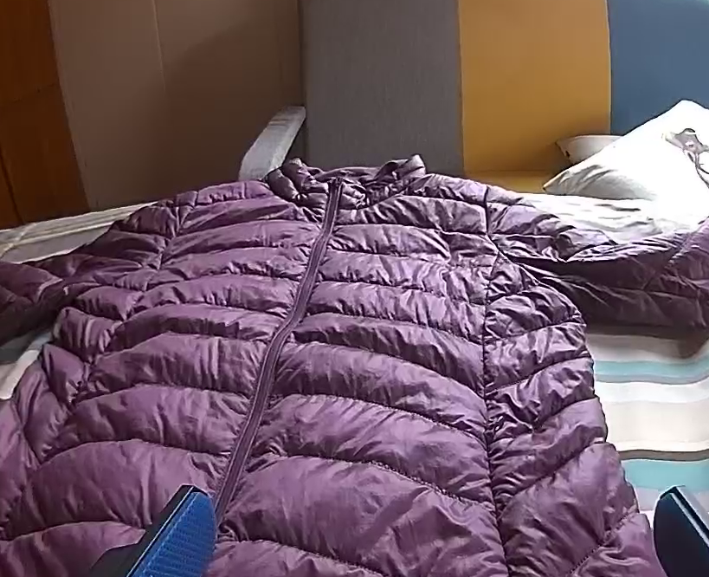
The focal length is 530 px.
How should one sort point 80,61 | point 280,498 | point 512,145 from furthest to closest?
point 80,61, point 512,145, point 280,498

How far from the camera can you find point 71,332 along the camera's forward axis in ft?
1.253

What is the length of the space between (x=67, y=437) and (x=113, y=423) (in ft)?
0.121

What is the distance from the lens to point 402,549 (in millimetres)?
210

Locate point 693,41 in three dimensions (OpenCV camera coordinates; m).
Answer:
(0.841, -0.677, 1.074)

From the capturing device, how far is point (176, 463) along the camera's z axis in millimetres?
255

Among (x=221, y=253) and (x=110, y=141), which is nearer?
(x=221, y=253)

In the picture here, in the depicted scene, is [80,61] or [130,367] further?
[80,61]

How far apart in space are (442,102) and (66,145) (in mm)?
1270

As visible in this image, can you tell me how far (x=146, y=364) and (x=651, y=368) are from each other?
343 millimetres

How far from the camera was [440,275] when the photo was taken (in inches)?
17.01

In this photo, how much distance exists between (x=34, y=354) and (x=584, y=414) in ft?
1.398

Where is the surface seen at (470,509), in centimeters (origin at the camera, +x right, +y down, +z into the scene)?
(5.2, 10.2, 22.7)

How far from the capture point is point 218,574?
196 mm

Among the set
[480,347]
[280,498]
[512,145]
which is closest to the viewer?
[280,498]

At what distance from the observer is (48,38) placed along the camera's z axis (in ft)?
4.661

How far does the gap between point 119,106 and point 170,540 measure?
177.3 cm

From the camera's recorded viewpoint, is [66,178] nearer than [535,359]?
No

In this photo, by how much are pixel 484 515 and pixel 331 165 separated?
1110mm

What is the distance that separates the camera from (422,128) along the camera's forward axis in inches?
47.57

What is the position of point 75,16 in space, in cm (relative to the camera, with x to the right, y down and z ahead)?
(-94.1, -89.9, 141.2)

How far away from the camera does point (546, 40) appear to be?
111.2 cm

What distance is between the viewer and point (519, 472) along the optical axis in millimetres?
244
